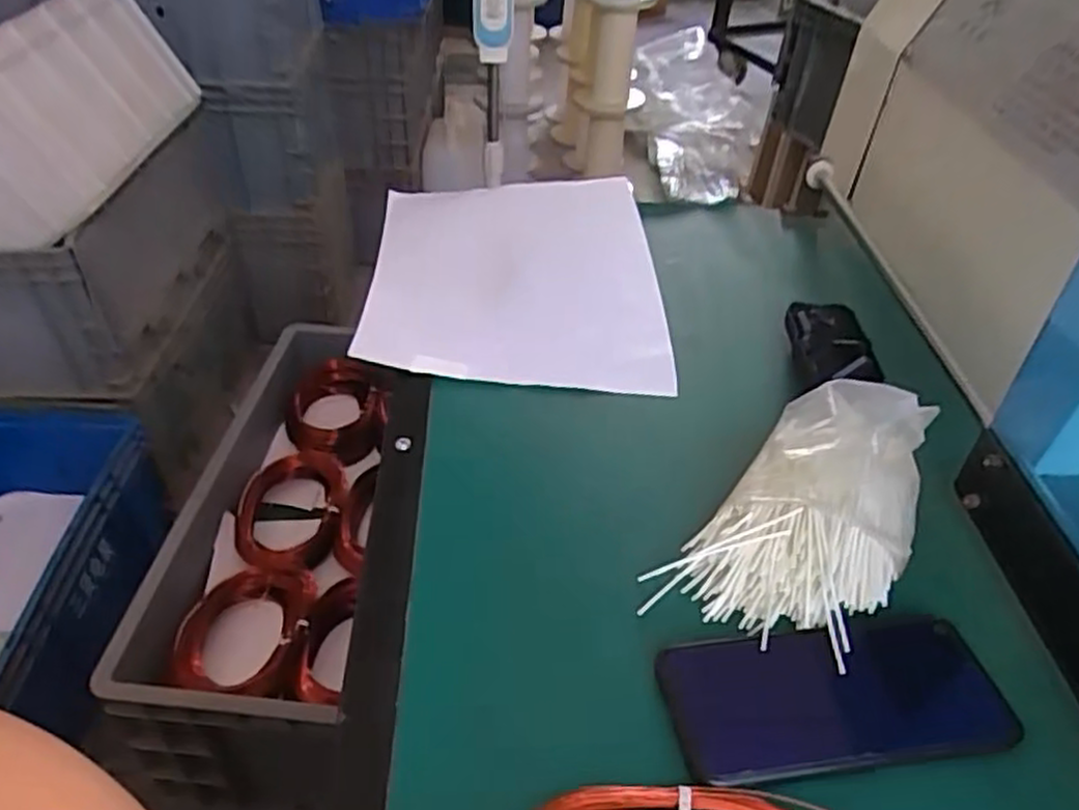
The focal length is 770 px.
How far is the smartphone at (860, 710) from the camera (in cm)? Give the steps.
Edges: (670, 722), (991, 678)
Real span across the line of sight ≈ 16.1 cm
Apparent span = √((991 − 670)² + (722 − 678)²) = 324 px
Distance from the camera = focal length × real span / apparent span = 770 × 16.1 / 324 = 38.3 cm
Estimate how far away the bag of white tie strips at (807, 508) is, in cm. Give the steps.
Edges: (843, 378), (763, 649)
Real span across the line of sight ≈ 16.9 cm
Apparent span = √((843 − 763)² + (649 − 378)²) = 283 px
Distance from the camera = focal length × real span / apparent span = 770 × 16.9 / 283 = 46.0 cm
